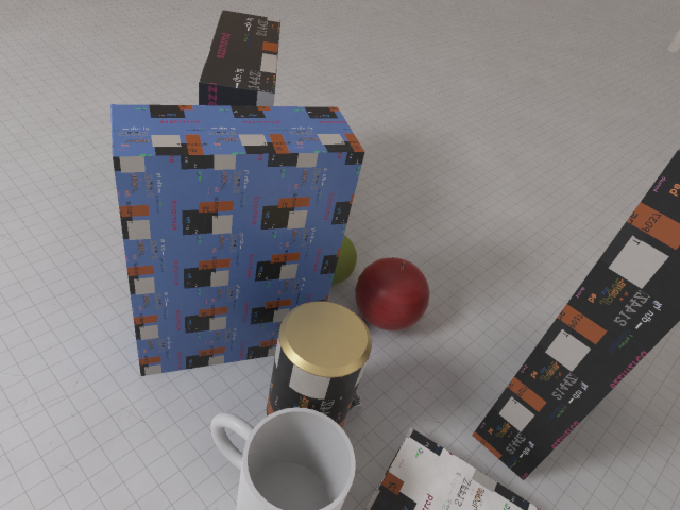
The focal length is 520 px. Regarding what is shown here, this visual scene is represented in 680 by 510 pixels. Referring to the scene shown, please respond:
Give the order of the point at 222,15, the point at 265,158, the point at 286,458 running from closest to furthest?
1. the point at 265,158
2. the point at 286,458
3. the point at 222,15

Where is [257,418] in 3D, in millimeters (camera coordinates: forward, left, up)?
(437, 70, -138)

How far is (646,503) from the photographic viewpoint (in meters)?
0.448

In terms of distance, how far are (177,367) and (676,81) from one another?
1.412 meters

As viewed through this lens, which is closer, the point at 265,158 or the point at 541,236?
the point at 265,158

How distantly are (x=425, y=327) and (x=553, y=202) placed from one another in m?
0.360

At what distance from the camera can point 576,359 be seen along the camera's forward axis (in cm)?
35.7

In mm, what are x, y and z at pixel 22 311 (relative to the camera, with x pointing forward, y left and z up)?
(470, 290, -52)

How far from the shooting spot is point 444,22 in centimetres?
131.6

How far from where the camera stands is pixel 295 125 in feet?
1.174

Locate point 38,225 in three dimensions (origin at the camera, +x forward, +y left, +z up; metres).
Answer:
(0.551, 0.323, 0.031)

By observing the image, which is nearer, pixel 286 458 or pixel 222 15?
pixel 286 458

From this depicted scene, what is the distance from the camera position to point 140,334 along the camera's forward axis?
16.03 inches

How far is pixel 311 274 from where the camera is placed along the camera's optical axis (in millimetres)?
422

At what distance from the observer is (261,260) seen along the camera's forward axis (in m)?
0.393

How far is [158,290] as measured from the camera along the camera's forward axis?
38.0cm

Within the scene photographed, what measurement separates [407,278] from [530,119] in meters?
0.632

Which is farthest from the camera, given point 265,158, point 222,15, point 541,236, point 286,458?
point 541,236

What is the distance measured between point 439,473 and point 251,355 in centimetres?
19.0

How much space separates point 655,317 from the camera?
30.8cm

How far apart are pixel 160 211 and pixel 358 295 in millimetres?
234

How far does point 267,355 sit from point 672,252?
331mm
